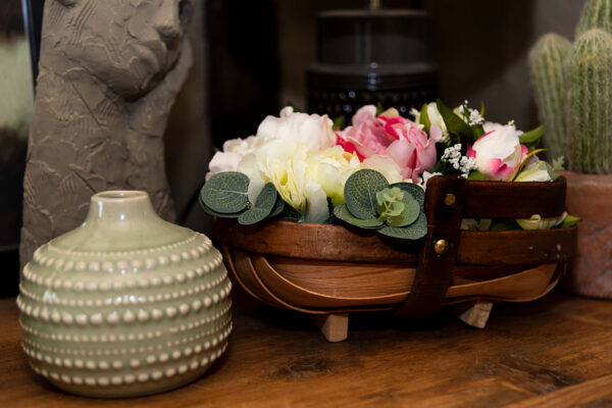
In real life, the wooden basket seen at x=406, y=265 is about 25.0 cm long.
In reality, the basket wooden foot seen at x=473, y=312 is 2.0 cm wide.
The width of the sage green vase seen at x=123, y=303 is 13.6 cm.
